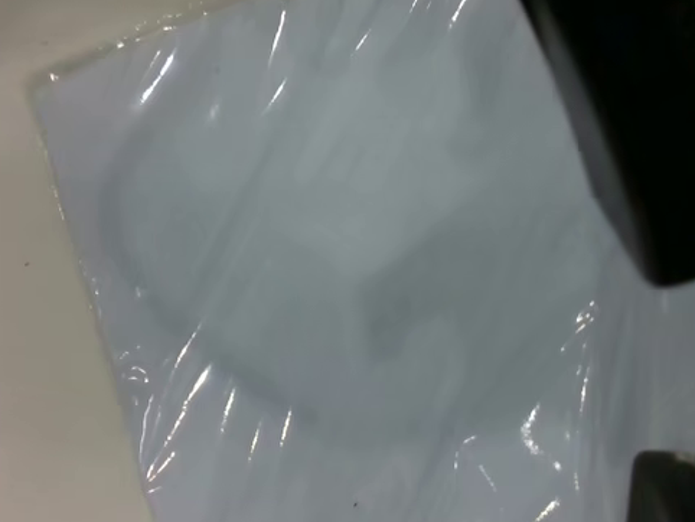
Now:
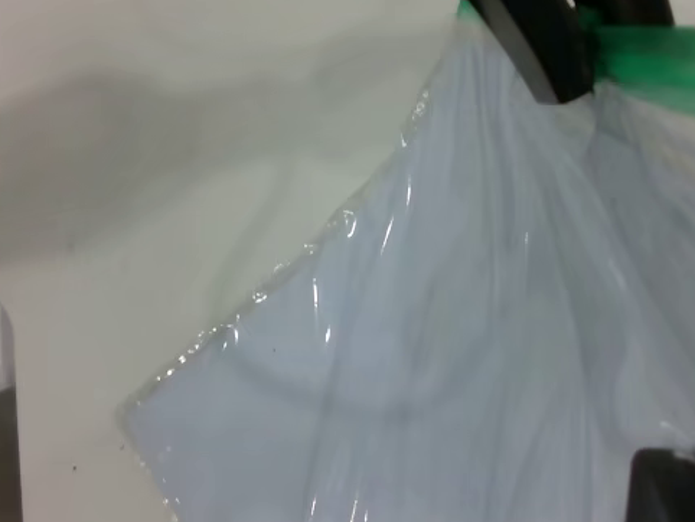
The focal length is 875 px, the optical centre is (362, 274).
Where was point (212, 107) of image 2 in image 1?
out of view
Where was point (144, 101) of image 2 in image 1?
out of view
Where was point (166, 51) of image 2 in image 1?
out of view
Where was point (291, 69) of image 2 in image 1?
out of view
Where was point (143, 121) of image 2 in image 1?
out of view
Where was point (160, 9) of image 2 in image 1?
out of view
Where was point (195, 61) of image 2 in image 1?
out of view
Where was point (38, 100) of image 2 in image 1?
out of view
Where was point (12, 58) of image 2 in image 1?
out of view
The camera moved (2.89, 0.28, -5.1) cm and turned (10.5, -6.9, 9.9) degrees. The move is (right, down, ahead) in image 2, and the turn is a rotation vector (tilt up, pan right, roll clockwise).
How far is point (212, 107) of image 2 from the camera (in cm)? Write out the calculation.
Match in image 1: out of view, so can't triangulate
Depth by eye ≈ 44.1 cm
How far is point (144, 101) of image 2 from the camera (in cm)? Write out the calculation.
Match in image 1: out of view, so can't triangulate
Depth by eye ≈ 46.2 cm
